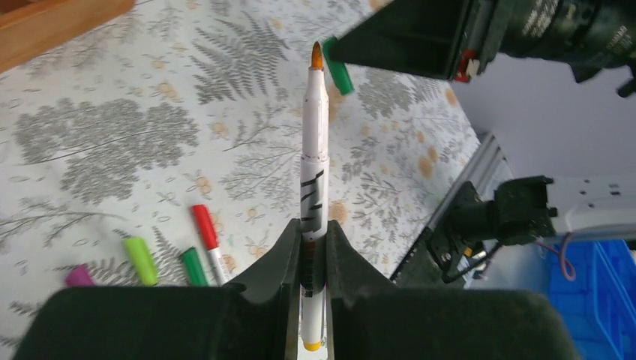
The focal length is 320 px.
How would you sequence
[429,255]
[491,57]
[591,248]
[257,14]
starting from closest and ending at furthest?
[491,57] < [257,14] < [429,255] < [591,248]

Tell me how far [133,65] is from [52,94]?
0.070m

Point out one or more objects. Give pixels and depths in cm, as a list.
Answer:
- white pen (314, 161): 10.3 cm

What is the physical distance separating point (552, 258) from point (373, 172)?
2.005ft

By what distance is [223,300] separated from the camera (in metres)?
0.033

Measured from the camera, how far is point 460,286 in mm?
517

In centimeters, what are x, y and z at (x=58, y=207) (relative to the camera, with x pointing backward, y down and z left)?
(-23.4, 1.8, 19.1)

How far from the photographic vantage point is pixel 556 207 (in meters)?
0.417

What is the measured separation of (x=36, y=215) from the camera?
22.5 cm

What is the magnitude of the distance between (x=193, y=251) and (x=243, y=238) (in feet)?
0.171

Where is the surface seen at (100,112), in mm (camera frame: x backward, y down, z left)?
(-266, -58, 182)

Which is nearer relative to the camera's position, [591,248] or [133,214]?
[133,214]

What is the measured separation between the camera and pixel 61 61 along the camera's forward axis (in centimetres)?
25.7

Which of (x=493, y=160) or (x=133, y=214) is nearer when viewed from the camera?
(x=133, y=214)

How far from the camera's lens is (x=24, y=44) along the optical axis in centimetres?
22.9

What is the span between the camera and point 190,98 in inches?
12.51

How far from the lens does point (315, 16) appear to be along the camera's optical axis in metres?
0.466

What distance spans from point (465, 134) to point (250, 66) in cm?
48.3
